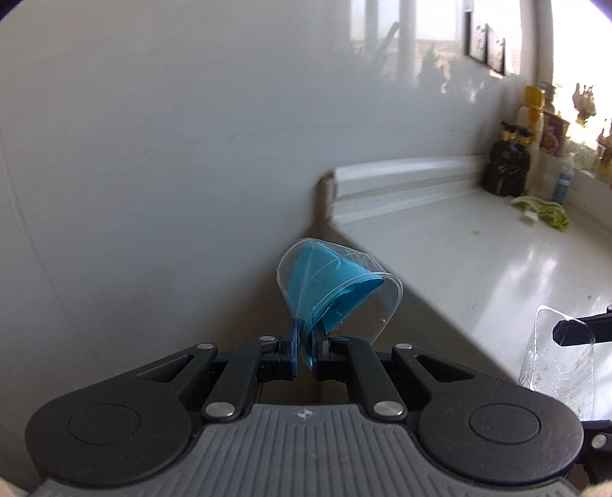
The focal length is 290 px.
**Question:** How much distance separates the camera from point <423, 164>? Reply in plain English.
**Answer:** The camera is separated from point <423, 164> by 343 millimeters.

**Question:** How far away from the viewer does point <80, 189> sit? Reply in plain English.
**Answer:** Point <80, 189> has a depth from the camera of 173 millimeters.

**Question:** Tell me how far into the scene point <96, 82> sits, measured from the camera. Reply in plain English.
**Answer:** Relative to the camera, point <96, 82> sits at a depth of 139 millimeters.

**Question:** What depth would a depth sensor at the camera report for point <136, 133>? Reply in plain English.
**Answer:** Looking through the camera, point <136, 133> is about 180 millimeters away.

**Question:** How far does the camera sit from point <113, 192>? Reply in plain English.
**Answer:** From where the picture was taken, point <113, 192> is about 192 millimeters away.

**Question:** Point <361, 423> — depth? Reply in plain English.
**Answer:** The distance from the camera to point <361, 423> is 54 millimeters.

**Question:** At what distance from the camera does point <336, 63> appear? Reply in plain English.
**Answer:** Relative to the camera, point <336, 63> sits at a depth of 227 millimeters.

